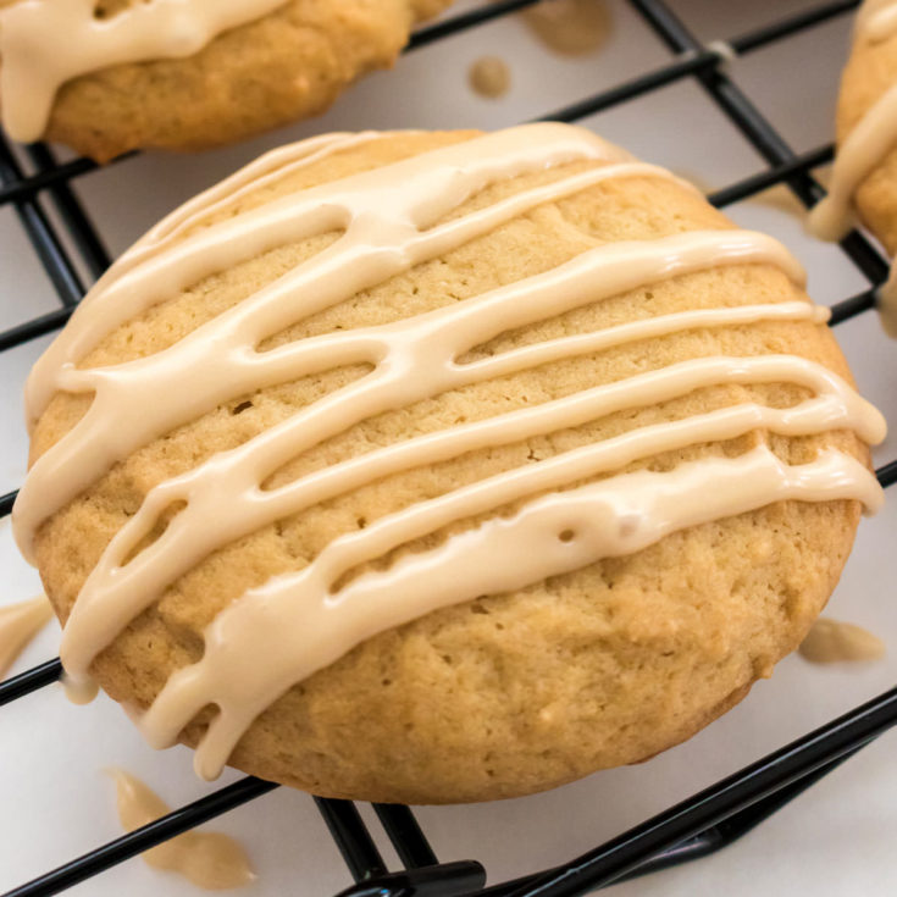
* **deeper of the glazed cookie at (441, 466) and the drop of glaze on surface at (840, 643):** drop of glaze on surface
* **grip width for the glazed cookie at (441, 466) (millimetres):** 72
